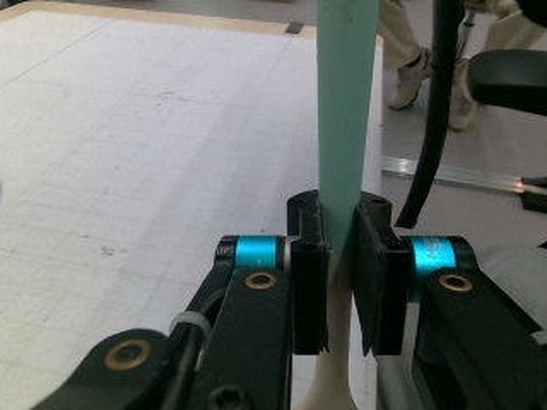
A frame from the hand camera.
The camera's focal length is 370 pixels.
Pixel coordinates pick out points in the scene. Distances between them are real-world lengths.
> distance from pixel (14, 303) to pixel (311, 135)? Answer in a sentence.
The vector from pixel (14, 303) to pixel (311, 135) has a length of 0.234 m.
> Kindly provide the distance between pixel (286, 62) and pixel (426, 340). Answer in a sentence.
Measured point to point, pixel (286, 62) and pixel (426, 340) are 0.406 m apart.
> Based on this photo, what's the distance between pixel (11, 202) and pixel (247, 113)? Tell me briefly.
Between pixel (11, 202) and pixel (247, 113), the distance is 0.194 m.
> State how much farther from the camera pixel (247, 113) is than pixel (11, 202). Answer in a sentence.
Subtracting the depth of pixel (11, 202) from that of pixel (247, 113) gives 0.084 m.
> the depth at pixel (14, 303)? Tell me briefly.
The distance from the camera to pixel (14, 303) is 0.207 m.
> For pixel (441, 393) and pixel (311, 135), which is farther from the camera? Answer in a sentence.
Of pixel (441, 393) and pixel (311, 135), the one sitting further away is pixel (311, 135).
